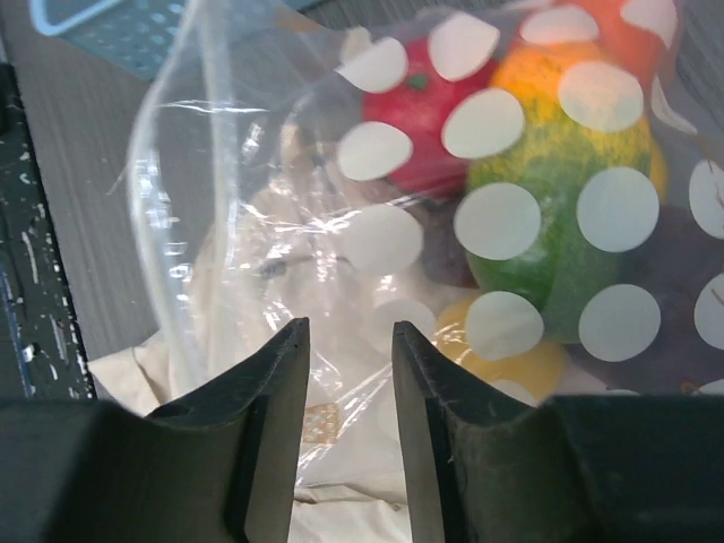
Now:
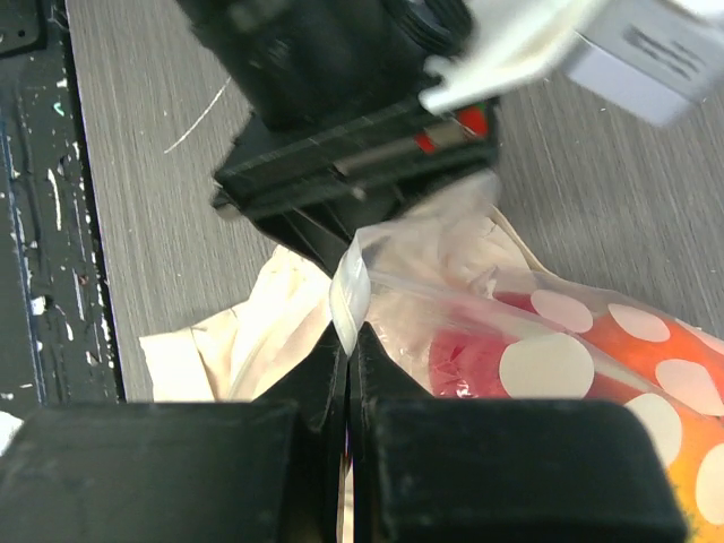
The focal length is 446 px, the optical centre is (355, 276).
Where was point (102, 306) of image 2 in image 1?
[76, 343]
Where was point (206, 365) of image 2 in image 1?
[149, 377]
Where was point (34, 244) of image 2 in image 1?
[20, 300]
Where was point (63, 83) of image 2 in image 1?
[25, 156]
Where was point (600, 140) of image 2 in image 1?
hidden
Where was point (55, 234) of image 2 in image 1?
[34, 287]
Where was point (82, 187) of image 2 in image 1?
[49, 241]
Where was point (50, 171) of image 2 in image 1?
[24, 233]
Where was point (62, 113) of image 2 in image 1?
[28, 182]
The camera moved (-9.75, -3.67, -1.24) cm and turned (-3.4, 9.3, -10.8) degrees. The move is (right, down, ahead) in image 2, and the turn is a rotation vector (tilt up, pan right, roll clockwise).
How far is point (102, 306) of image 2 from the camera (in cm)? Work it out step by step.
In image 1: (76, 343)
Lens distortion: small
With the camera's turn undone = (76, 343) rotated by (3.4, -9.3, 10.8) degrees = (-42, 256)
Disparity in x = -42 - 102 = -144 px
Pixels from centre = -42 - 355 = -397 px
Depth = (focal length × move right - pixels from centre × move ahead) / disparity = (446 × (-9.75) - (-397) × (-1.24)) / (-144) = (-4348.5 - 492.28) / (-144) = -4840.78 / (-144) = 33.6 cm
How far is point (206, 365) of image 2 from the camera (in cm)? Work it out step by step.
In image 1: (149, 377)
Lens distortion: small
With the camera's turn undone = (149, 377) rotated by (3.4, -9.3, 10.8) degrees = (41, 307)
Disparity in x = 41 - 206 = -165 px
Pixels from centre = 41 - 355 = -314 px
Depth = (focal length × move right - pixels from centre × move ahead) / disparity = (446 × (-9.75) - (-314) × (-1.24)) / (-165) = (-4348.5 - 389.36) / (-165) = -4737.86 / (-165) = 28.7 cm
